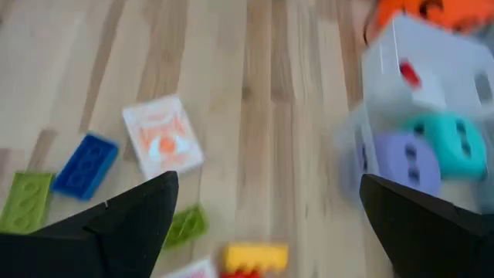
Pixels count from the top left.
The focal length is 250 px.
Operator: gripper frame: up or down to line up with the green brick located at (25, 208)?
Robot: Shift down.
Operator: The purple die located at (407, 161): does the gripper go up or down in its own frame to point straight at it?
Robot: Move down.
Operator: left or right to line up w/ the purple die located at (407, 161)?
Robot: Easy: right.
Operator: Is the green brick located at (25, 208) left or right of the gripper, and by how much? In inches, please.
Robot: Something like 8.7 in left.
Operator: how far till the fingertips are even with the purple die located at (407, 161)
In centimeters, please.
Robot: Approximately 16.5 cm.
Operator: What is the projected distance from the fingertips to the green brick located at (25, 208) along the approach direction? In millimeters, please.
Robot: 102 mm ahead.
